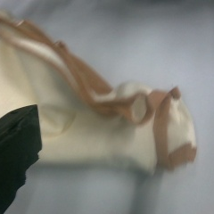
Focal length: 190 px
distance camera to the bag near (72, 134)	177 millimeters
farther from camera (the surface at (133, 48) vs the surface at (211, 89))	the surface at (133, 48)
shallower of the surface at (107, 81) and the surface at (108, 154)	the surface at (108, 154)
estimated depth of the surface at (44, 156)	174 millimeters
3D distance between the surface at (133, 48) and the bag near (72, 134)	113 millimeters
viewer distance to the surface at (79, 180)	163 millimeters
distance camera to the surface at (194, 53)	200 millimeters
